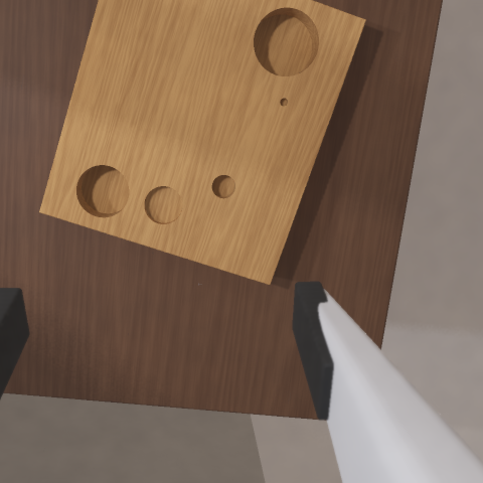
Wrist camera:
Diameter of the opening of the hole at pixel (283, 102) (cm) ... 0.5
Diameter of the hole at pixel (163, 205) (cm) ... 2.4
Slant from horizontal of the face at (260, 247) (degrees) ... 0
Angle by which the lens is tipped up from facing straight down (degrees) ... 12
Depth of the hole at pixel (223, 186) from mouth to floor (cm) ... 0.9
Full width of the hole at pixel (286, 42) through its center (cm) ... 4.0
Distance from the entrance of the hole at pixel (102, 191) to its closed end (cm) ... 1.8
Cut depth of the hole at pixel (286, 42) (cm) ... 2.0
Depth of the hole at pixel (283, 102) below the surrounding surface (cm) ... 0.4
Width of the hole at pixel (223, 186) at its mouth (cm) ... 1.5
